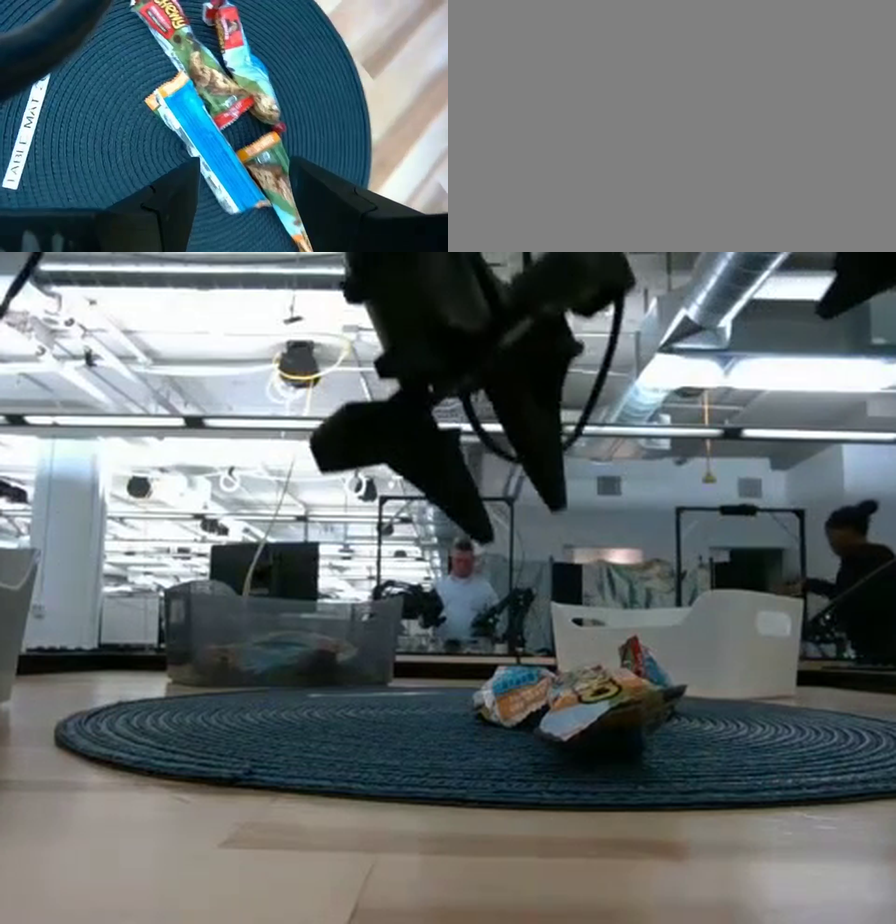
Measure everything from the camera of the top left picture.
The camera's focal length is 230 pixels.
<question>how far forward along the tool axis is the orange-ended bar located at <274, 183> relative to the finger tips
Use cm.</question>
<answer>6.8</answer>
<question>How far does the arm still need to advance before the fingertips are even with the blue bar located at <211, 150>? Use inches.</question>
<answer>2.6</answer>
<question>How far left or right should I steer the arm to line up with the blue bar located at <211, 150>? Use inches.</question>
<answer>left 0.9</answer>
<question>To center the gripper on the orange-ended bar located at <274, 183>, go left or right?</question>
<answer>right</answer>
